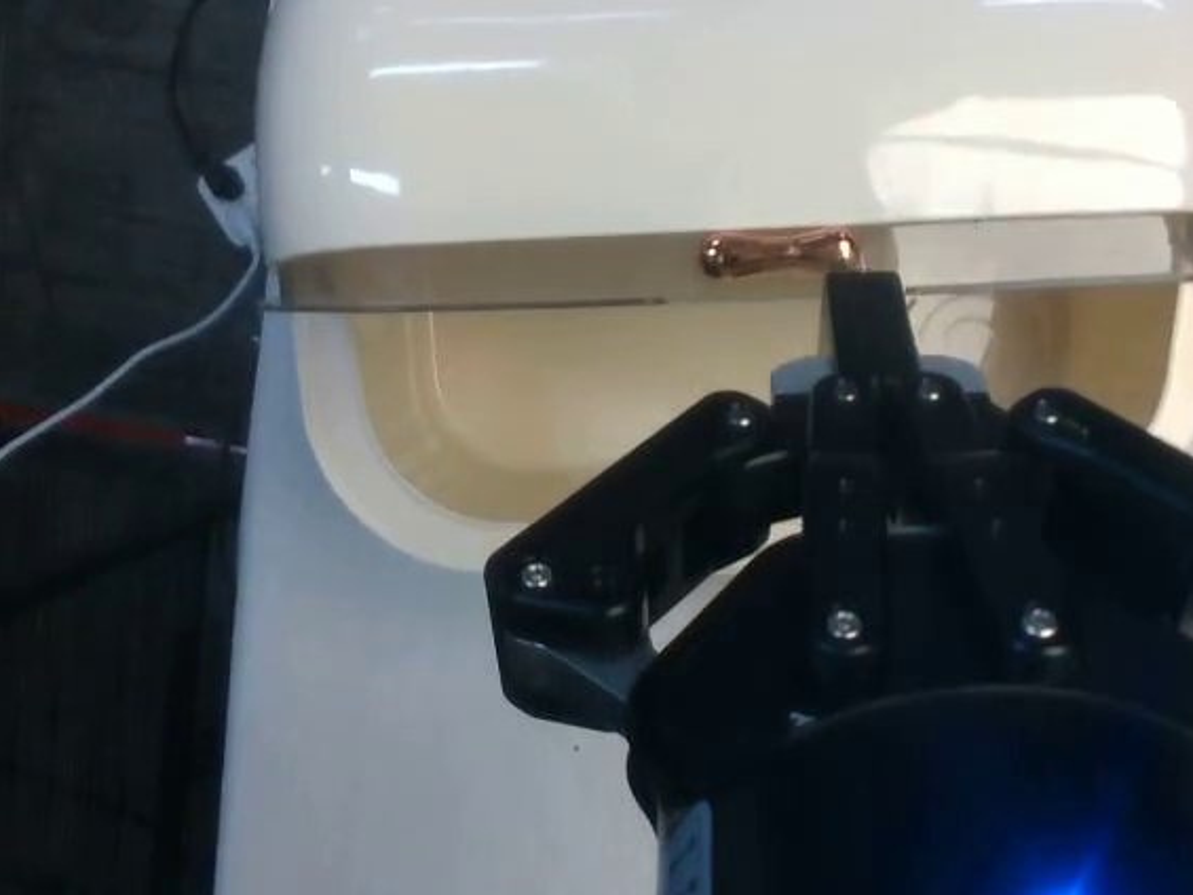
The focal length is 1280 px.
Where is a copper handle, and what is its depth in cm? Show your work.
Position in the image: (780, 254)
Endpoints: (699, 256), (857, 248)
Apparent span = √((857 - 699)² + (256 - 248)²) = 158 px
Actual span ≈ 4.3 cm
Depth = focal length × actual span / apparent span = 1280 × 4.3 / 158 = 34.8 cm
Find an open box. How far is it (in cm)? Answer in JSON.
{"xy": [630, 402], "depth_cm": 63.0}
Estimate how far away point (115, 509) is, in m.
1.444
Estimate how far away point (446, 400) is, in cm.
63.1
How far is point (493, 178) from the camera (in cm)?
35.0
